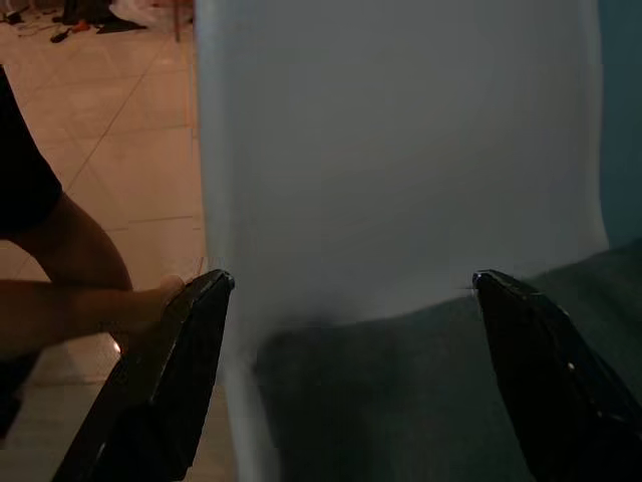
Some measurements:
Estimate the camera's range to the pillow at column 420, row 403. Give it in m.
0.307 meters

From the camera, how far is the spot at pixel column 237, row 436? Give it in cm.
33.4 centimeters

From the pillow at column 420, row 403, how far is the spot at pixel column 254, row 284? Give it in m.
0.155 meters

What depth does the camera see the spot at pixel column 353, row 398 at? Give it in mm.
318 millimeters

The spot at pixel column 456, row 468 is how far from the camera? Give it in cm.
28.0 centimeters

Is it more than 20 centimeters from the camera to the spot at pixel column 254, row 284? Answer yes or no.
yes

